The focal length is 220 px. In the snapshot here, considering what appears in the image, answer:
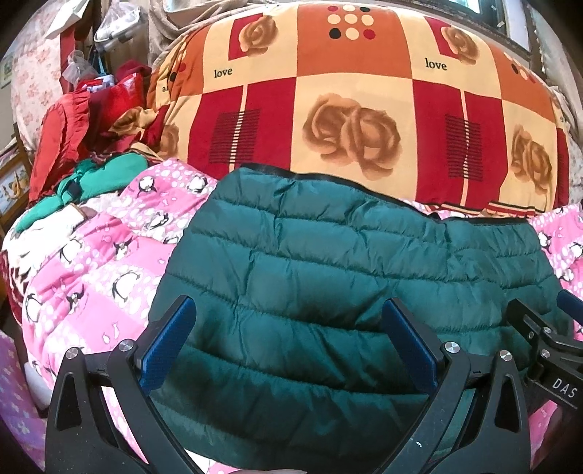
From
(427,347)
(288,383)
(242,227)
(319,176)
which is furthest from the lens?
(319,176)

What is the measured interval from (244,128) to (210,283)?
0.430 metres

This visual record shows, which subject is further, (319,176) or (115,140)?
(115,140)

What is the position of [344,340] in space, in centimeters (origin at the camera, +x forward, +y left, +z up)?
(12.1, -3.3, -6.0)

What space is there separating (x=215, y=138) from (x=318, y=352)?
1.697 ft

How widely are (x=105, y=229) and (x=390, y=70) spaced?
0.654m

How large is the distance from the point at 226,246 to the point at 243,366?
0.090m

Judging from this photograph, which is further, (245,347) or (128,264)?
(128,264)

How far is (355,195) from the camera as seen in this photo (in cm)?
19.4

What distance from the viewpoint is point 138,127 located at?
47.5 cm

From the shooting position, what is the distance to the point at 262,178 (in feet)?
0.678

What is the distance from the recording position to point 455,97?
320mm

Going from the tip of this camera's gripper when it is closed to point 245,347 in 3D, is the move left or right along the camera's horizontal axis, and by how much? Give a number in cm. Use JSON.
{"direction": "left", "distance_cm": 2.6}

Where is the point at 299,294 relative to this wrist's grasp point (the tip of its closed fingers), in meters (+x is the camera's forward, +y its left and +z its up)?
(0.013, -0.007, -0.001)

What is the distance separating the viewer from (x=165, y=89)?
47.2 cm

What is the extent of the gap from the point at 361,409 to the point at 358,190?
0.178 meters

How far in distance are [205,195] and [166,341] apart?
1.300 ft

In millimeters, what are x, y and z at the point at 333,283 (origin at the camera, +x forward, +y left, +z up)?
(145, -29, -29)

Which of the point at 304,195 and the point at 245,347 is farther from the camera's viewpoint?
the point at 304,195

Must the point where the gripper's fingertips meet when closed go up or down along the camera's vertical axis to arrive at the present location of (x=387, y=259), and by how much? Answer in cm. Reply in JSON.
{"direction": "up", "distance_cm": 2.0}

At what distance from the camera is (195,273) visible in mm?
155

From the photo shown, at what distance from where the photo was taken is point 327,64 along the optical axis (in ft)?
1.248

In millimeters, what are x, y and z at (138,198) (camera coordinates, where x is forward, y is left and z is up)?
(371, 299, 80)

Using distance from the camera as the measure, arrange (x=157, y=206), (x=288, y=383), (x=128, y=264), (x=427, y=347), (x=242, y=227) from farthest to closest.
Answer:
(x=157, y=206), (x=128, y=264), (x=242, y=227), (x=288, y=383), (x=427, y=347)

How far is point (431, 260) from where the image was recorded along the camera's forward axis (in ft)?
0.496

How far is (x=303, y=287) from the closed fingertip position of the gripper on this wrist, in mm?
19

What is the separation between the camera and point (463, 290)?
126 millimetres
